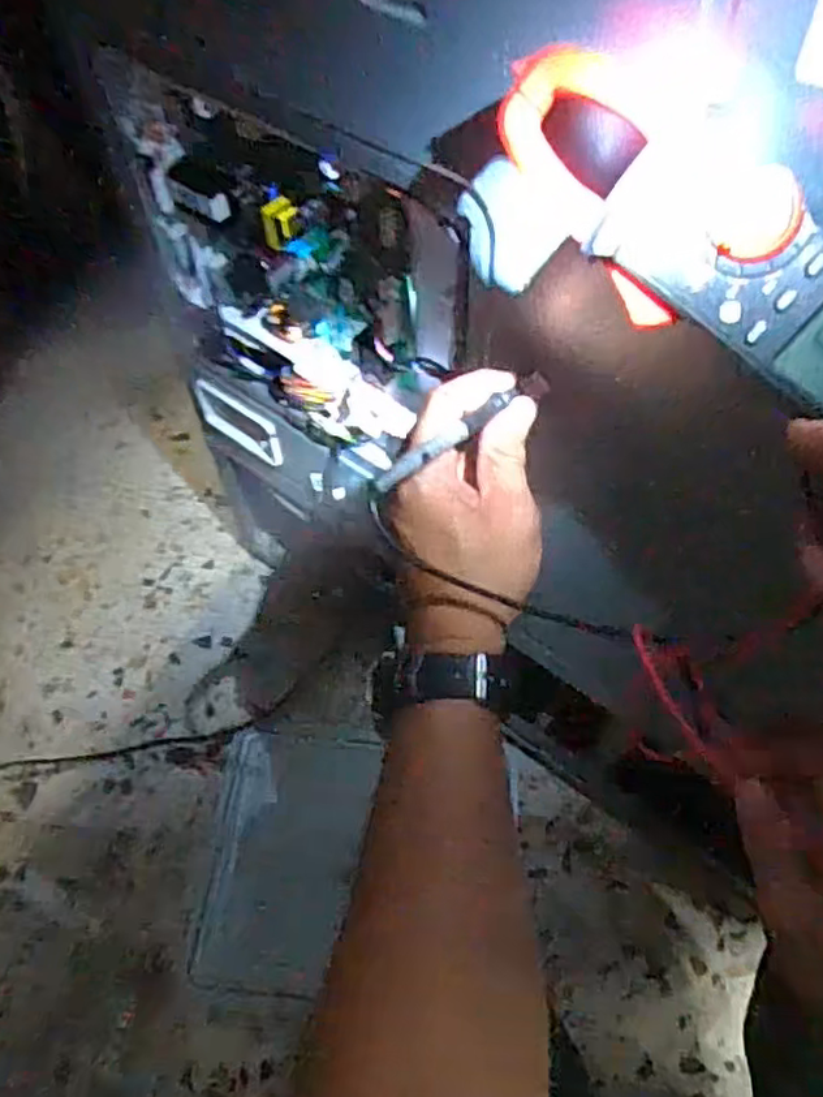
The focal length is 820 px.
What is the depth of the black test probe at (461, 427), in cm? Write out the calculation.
Edge pixels: (373, 486), (544, 378)
Actual size: about 9.7 cm
Size in pixels = sqrt((544 - 373)^2 + (486 - 378)^2) = 202 px
Depth = focal length * actual size / size in pixels = 820 * 9.7 / 202 = 39.4 cm
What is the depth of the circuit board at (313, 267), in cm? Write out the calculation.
Edge pixels: (135, 151), (453, 306)
Actual size: about 24.0 cm
Size in pixels = sqrt((453 - 135)^2 + (306 - 151)^2) = 354 px
Depth = focal length * actual size / size in pixels = 820 * 24.0 / 354 = 55.6 cm
